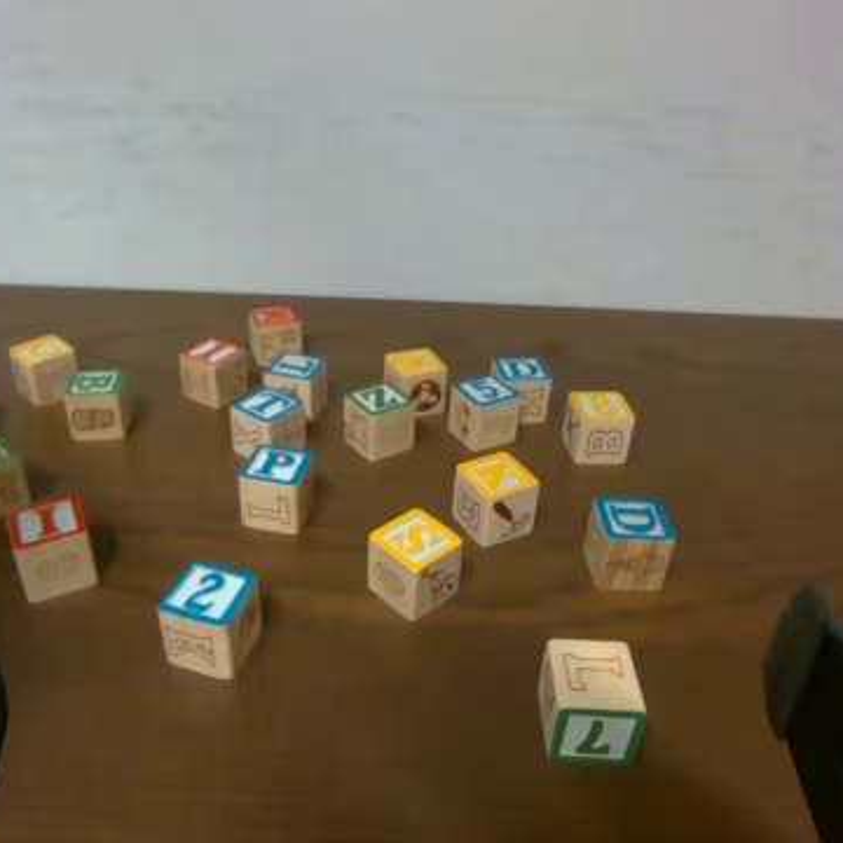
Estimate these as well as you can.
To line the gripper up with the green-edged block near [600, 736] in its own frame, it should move 75 mm right and 133 mm down.
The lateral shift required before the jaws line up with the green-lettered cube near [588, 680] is 71 mm right.
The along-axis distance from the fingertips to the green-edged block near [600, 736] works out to 117 mm.
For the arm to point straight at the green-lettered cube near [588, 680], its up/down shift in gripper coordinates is 115 mm down.
